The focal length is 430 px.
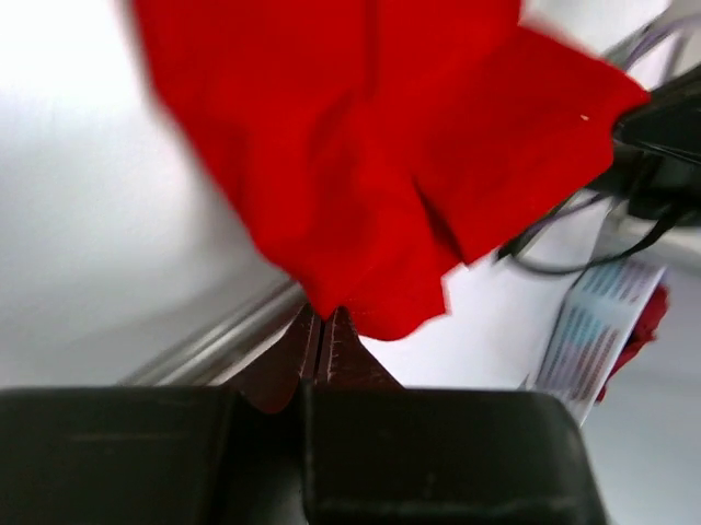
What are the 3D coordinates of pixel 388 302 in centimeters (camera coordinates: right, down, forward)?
(2.1, 1.6, 19.5)

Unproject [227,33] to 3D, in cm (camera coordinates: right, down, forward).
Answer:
(-3.7, -7.6, 13.8)

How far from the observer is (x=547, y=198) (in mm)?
217

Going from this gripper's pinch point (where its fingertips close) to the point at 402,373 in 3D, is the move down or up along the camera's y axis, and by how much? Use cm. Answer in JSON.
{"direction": "down", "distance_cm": 7.3}

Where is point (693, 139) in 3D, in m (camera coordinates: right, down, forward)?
(0.181, -0.065, 0.219)

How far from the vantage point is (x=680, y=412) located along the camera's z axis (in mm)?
852

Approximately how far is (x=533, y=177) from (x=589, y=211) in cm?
48.5

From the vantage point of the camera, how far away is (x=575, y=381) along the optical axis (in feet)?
2.598

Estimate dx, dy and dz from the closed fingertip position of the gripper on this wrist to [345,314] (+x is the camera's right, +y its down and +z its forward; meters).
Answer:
(0.006, -0.002, -0.018)

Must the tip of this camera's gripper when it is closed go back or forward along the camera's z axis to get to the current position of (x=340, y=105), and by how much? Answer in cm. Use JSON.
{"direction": "forward", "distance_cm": 2.5}

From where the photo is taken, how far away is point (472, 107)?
22.3 cm

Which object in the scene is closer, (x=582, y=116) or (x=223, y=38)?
(x=223, y=38)

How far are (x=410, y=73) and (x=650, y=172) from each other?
28.0 cm

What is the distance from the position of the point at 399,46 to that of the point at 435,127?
4.5 centimetres

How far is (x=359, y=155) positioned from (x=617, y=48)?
0.405 m

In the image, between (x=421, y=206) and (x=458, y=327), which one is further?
(x=458, y=327)

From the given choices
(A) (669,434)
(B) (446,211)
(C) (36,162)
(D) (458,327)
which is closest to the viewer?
(C) (36,162)

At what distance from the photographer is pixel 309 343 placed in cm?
10.5

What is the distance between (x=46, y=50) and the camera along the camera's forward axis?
0.360ft

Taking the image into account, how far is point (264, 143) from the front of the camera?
0.156 metres

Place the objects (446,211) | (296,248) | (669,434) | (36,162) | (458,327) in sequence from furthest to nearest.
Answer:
1. (669,434)
2. (458,327)
3. (446,211)
4. (296,248)
5. (36,162)

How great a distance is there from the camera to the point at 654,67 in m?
0.542

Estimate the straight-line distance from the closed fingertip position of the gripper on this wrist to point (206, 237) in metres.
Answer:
0.058

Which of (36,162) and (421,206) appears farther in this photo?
(421,206)

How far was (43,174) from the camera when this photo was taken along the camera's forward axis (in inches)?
4.72

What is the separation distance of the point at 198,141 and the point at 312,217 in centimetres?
5.2

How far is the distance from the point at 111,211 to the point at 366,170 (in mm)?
98
